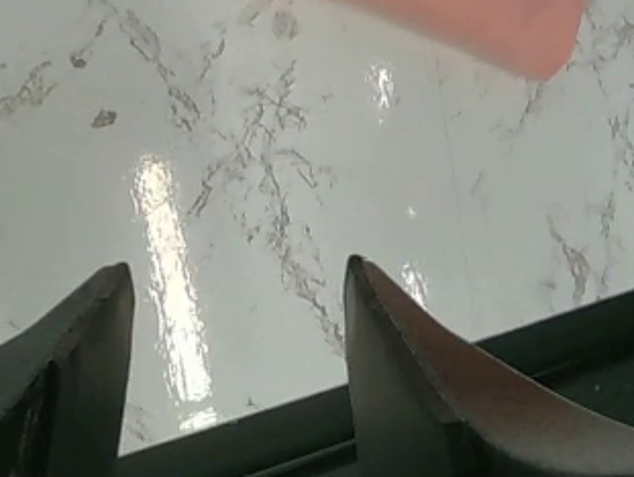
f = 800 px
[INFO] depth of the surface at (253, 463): 364 millimetres.
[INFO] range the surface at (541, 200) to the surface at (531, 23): 95 millimetres.
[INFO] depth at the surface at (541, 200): 429 millimetres.
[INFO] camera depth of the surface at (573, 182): 439 millimetres.
